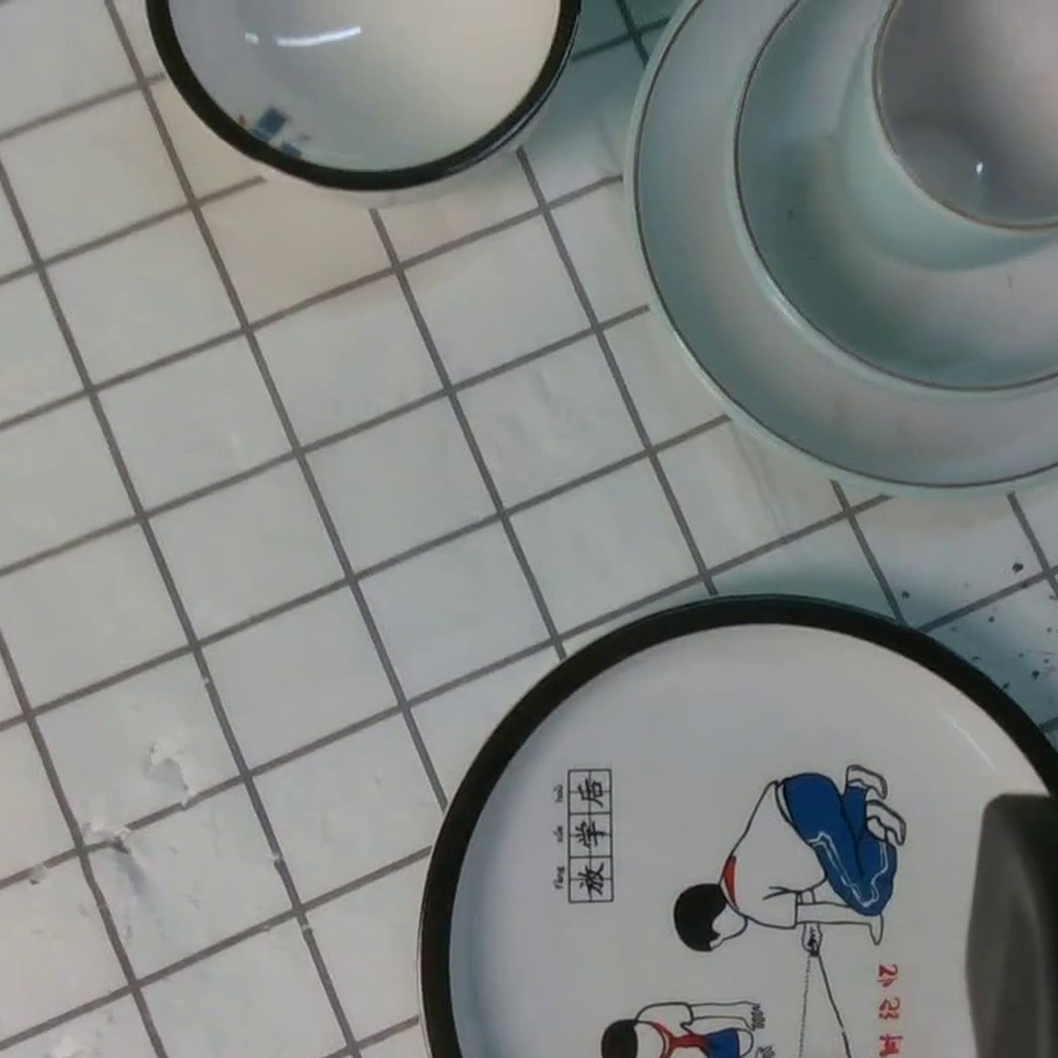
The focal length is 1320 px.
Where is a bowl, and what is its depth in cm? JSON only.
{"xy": [369, 93], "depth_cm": 38.1}
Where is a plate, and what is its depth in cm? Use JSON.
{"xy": [709, 850], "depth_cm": 37.6}
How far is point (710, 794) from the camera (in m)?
0.38
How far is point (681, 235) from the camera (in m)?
0.38
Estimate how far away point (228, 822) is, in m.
0.37
